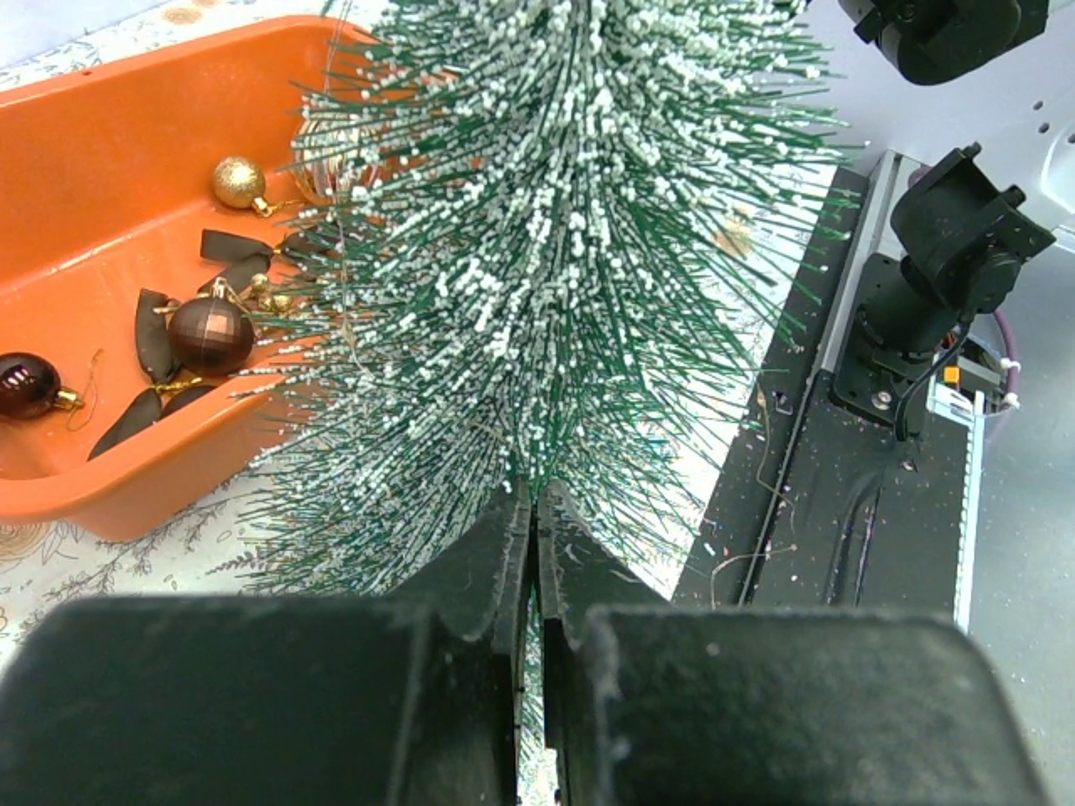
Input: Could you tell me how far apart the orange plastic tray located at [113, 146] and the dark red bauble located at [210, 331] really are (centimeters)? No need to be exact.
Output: Estimated: 17 cm.
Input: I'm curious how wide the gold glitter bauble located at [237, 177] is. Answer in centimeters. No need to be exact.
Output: Somewhere near 4 cm.
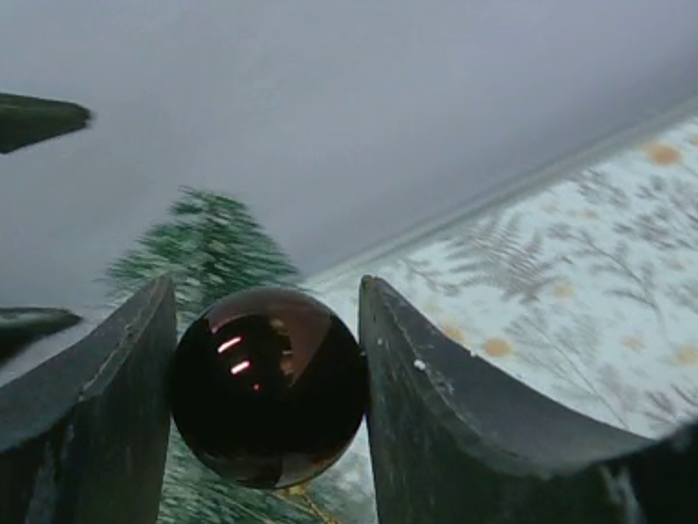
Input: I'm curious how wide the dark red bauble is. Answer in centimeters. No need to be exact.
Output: Somewhere near 4 cm.
